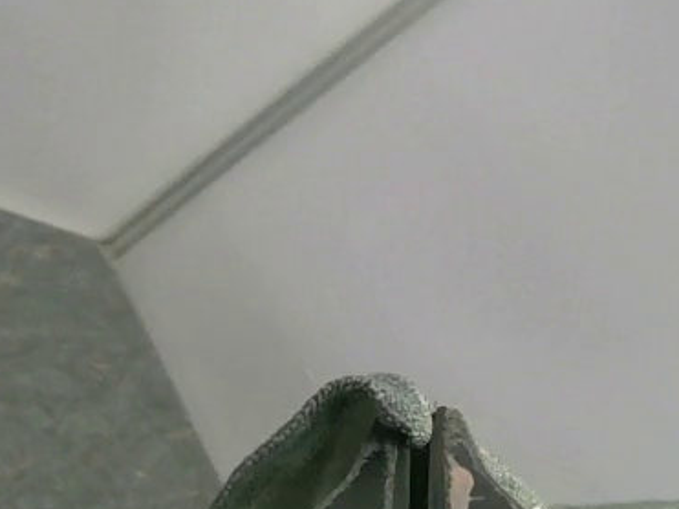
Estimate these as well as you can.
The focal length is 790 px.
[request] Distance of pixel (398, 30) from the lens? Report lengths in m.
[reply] The distance from the camera to pixel (398, 30) is 1.110 metres.
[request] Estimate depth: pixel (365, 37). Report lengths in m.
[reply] Pixel (365, 37) sits 1.118 metres from the camera.
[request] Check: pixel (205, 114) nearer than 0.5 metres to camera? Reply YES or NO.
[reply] NO
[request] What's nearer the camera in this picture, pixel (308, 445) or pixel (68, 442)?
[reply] Measured from the camera, the closer of pixel (308, 445) and pixel (68, 442) is pixel (308, 445).
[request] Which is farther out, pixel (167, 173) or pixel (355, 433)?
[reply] Comparing pixel (167, 173) with pixel (355, 433), the object at greater depth is pixel (167, 173).
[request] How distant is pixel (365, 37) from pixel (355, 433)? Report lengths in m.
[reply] Measured in 3D, the distance from pixel (355, 433) to pixel (365, 37) is 1.038 metres.
